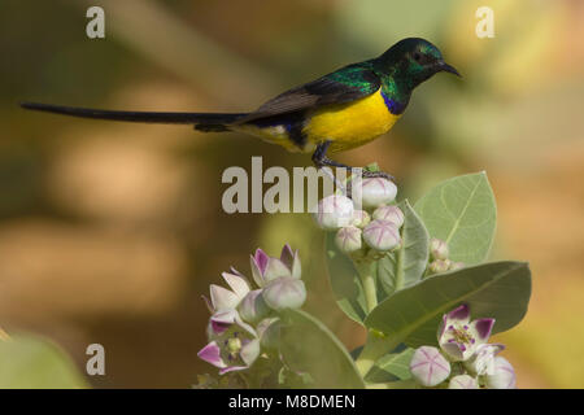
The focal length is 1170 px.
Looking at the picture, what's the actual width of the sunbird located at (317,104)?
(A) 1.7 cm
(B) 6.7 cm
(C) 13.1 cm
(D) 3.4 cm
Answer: D
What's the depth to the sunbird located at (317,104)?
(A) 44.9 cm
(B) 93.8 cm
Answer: A
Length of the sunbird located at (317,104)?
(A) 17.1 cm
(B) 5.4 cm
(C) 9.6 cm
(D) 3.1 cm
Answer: A
